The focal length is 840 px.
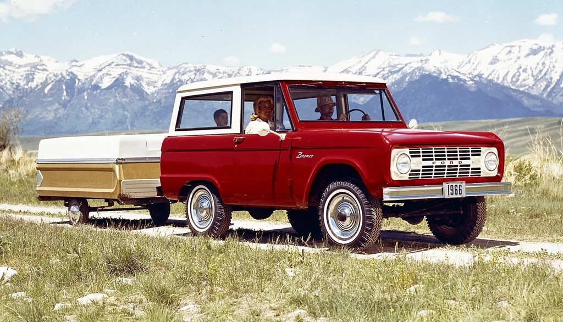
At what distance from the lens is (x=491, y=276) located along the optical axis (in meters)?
7.10

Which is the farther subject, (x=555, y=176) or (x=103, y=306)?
(x=555, y=176)

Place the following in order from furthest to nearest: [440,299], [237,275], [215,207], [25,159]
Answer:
[25,159]
[215,207]
[237,275]
[440,299]

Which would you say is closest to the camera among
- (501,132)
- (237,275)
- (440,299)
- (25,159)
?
(440,299)

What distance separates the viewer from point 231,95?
11.6 metres

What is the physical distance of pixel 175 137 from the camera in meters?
12.3

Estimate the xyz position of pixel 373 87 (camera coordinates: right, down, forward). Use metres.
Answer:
(1.25, -1.01, 11.45)

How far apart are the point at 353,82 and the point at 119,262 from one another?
13.8 feet

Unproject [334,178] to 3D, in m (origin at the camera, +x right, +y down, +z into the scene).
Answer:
(0.64, 0.21, 10.12)

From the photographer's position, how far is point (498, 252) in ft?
28.2

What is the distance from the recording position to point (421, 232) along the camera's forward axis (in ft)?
42.3

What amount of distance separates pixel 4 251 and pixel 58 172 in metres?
5.30

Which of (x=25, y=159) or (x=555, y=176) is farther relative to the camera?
(x=25, y=159)

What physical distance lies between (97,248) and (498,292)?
468 centimetres

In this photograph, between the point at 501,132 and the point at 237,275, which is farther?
the point at 501,132

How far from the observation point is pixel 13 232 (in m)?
11.9

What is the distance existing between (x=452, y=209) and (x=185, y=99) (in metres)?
4.33

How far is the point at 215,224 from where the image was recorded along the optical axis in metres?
11.7

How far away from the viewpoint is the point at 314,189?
1035 centimetres

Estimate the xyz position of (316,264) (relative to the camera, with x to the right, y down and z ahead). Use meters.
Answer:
(0.34, 0.98, 7.98)

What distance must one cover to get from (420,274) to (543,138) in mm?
13962

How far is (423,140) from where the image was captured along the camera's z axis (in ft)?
31.1

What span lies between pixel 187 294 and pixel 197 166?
452cm
